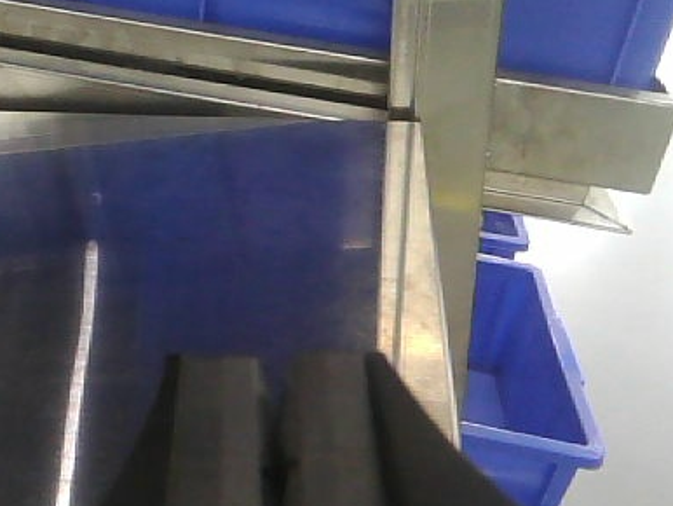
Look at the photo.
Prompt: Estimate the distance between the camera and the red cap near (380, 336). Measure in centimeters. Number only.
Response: Not found.

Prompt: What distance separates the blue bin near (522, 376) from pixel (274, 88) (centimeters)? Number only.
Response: 83.5

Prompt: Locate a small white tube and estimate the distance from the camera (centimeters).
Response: Not found.

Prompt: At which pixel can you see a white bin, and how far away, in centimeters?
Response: Not visible.

